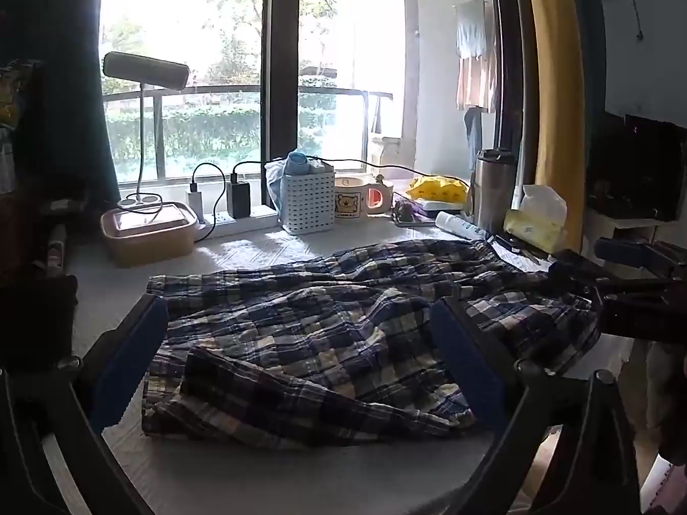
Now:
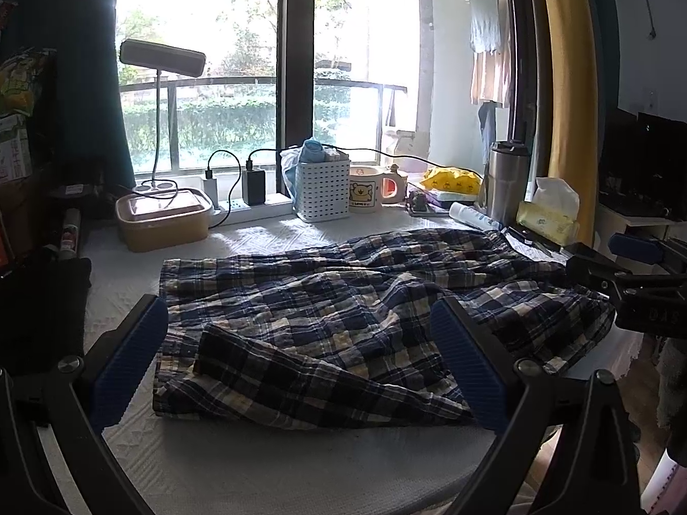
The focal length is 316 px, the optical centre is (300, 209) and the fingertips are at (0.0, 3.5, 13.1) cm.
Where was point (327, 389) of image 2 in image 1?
[313, 409]
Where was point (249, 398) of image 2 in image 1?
[236, 418]
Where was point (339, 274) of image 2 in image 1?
[325, 289]
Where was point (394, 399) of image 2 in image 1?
[381, 418]
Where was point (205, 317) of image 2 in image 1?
[192, 334]
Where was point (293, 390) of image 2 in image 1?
[280, 410]
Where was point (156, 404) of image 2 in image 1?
[145, 425]
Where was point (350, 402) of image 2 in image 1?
[337, 421]
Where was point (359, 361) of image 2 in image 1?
[346, 380]
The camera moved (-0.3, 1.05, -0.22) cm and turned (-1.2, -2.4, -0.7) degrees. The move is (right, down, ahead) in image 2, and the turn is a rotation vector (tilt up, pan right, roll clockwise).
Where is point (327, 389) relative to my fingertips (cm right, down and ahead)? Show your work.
Same point in image 1: (313, 409)
Lens distortion: too large to triangulate
Depth by eye: about 18.4 cm
Right of the camera: about 1.8 cm
Down from the camera: about 11.9 cm
Offset = (right, down, depth) - fingertips = (1.8, 11.9, 18.4) - (0.0, 3.5, 13.1) = (1.8, 8.4, 5.3) cm
Between the fingers? no
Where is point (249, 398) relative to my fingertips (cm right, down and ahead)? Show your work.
Same point in image 1: (236, 418)
Lens distortion: too large to triangulate
Depth by eye: about 18.2 cm
Right of the camera: about -3.4 cm
Down from the camera: about 12.6 cm
Offset = (right, down, depth) - fingertips = (-3.4, 12.6, 18.2) - (0.0, 3.5, 13.1) = (-3.4, 9.1, 5.1) cm
Between the fingers? no
